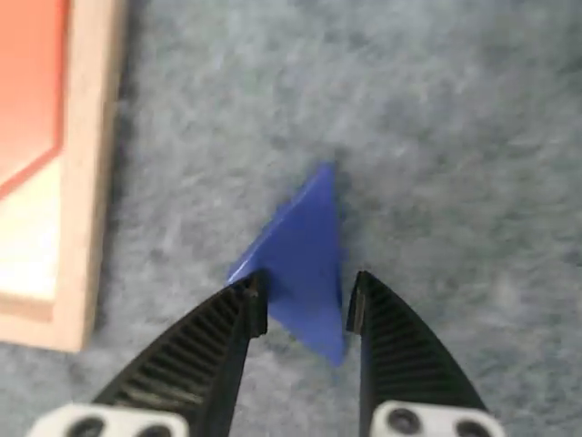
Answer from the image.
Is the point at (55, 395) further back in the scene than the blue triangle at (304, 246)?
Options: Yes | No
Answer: Yes
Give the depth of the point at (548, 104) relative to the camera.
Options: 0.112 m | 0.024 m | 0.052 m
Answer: 0.112 m
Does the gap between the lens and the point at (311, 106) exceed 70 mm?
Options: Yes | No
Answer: Yes
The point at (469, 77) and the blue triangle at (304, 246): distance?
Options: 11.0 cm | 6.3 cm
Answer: 6.3 cm
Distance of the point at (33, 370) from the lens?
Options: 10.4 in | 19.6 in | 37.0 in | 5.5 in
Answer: 5.5 in
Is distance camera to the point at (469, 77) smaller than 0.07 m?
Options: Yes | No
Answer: No
